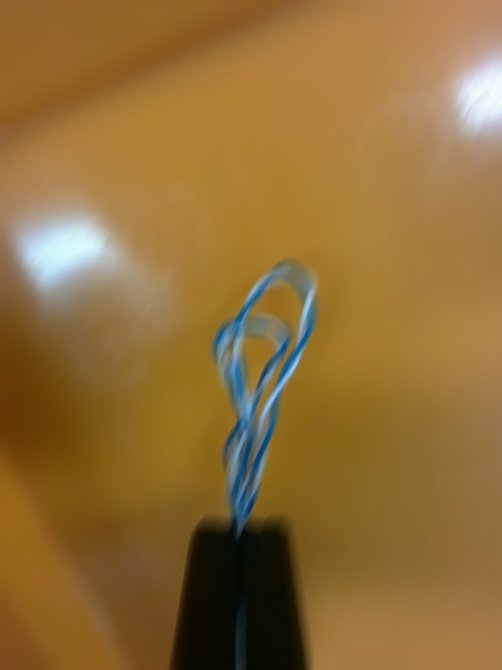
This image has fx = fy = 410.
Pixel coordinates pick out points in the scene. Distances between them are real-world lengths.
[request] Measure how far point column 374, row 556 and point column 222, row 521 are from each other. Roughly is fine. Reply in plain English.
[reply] Measured point to point, point column 374, row 556 and point column 222, row 521 are 0.05 metres apart.
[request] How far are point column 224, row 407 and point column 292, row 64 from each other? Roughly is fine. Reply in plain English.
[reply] The real-world distance between point column 224, row 407 and point column 292, row 64 is approximately 0.08 metres.
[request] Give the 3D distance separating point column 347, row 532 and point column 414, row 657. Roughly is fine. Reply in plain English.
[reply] The distance separating point column 347, row 532 and point column 414, row 657 is roughly 0.05 metres.
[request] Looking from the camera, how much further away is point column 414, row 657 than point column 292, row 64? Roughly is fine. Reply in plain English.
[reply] Taking point column 292, row 64 as the reference, point column 414, row 657 is farther away by 0.04 metres.
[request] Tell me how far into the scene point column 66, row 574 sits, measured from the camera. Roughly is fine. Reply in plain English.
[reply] Point column 66, row 574 sits 0.13 metres from the camera.
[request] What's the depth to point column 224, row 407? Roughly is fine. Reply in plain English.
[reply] Measured from the camera, point column 224, row 407 is 0.11 metres away.
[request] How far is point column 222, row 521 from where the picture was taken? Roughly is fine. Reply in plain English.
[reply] The distance from the camera to point column 222, row 521 comes out to 0.12 metres.
